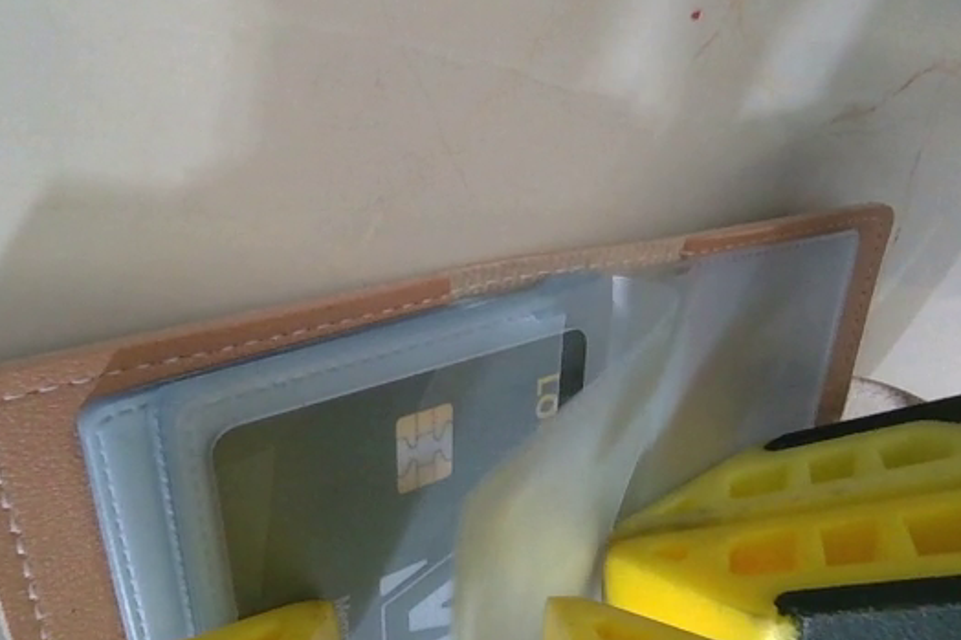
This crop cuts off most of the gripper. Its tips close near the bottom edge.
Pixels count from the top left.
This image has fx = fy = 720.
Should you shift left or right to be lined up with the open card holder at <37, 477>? Should be left.
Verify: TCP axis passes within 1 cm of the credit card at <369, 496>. Nope
